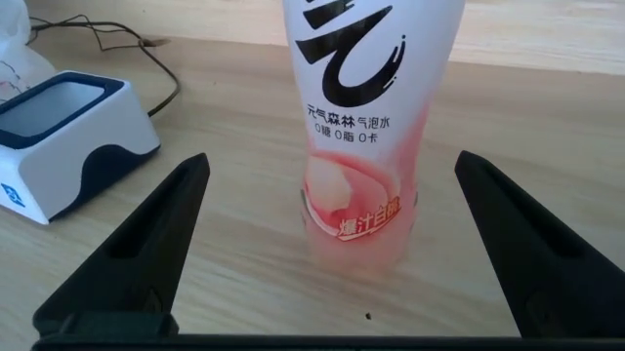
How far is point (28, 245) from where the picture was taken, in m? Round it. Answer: From where the picture was taken, point (28, 245) is about 0.23 m away.
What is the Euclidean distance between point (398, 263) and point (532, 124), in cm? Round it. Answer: The 3D distance between point (398, 263) and point (532, 124) comes to 24 cm.
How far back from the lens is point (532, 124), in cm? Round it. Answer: Relative to the camera, point (532, 124) sits at a depth of 33 cm.
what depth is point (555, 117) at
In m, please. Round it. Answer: The camera sees point (555, 117) at a depth of 0.33 m.
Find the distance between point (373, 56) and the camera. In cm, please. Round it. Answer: Point (373, 56) is at a depth of 10 cm.
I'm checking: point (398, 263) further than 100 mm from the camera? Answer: Yes
